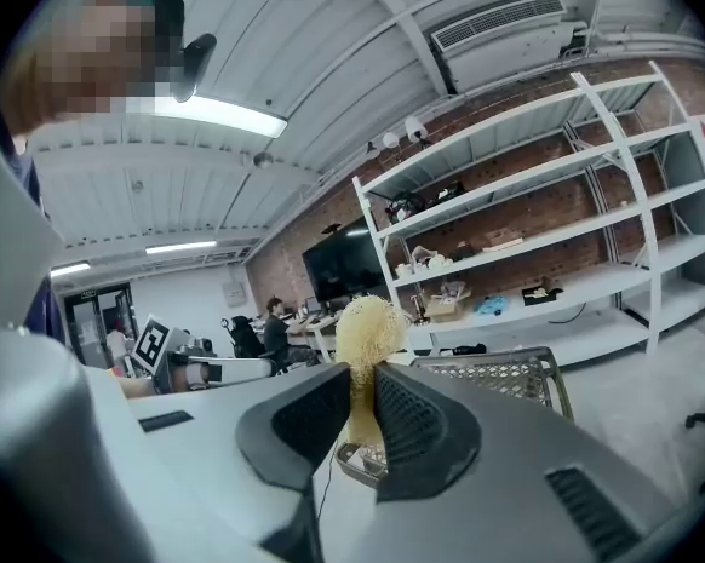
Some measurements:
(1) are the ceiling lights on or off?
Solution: The ceiling lights are on.
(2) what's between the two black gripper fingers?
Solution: a pale yellow, spongy scrubber
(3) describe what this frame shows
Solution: A gripper with black fingers holds a pale yellow scrubber in a workshop-like room with white shelves along a brick wall and a person sitting at a desk in the background.
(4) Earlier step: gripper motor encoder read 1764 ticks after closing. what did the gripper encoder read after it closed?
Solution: It read 1764 ticks.
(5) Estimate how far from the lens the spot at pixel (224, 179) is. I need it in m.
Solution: 1.78 m
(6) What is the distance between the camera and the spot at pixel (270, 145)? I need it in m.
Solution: 1.55 m
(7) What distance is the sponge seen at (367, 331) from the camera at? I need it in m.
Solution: 0.10 m
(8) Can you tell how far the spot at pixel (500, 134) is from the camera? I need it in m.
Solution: 0.80 m
